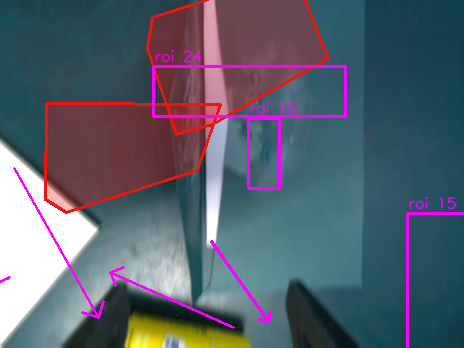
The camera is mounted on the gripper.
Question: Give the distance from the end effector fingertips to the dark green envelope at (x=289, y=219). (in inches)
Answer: approx. 3.8 in

